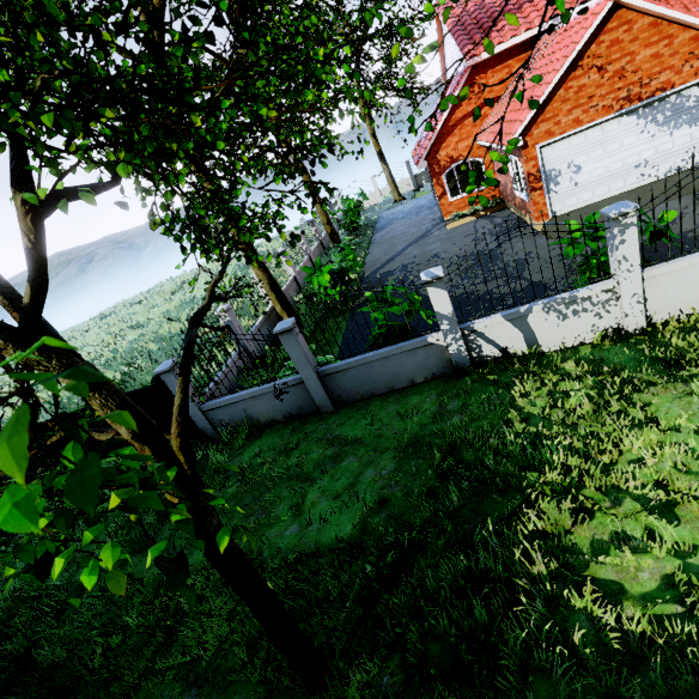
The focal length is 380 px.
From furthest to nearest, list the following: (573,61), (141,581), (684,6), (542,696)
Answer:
(684,6) > (573,61) > (141,581) > (542,696)

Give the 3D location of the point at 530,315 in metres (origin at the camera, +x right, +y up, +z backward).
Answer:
(3.60, 0.69, -7.46)

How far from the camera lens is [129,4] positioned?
1.81 m

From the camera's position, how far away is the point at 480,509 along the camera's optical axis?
5336 mm

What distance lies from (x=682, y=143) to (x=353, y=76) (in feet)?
48.9

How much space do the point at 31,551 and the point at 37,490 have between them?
0.15 metres

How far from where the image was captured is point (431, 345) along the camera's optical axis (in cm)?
808

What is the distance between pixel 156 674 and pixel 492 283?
11505 millimetres

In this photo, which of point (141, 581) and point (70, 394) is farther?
point (70, 394)

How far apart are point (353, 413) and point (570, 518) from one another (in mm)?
4747

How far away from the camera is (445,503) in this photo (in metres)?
5.65

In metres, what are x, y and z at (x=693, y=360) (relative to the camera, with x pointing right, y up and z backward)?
(5.57, -0.18, -6.04)

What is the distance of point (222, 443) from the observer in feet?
32.0

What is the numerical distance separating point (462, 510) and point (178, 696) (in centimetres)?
427

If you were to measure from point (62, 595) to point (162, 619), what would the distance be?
2926 millimetres

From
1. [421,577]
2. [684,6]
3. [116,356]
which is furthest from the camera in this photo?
[116,356]

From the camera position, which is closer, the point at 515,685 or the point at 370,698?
the point at 515,685

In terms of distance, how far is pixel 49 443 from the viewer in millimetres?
3159

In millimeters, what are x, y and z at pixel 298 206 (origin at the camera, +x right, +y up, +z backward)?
(-449, 1284, -3402)

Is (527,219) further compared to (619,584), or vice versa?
(527,219)

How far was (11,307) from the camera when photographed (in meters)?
2.77

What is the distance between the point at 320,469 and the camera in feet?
24.3

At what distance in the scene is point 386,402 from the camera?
842cm
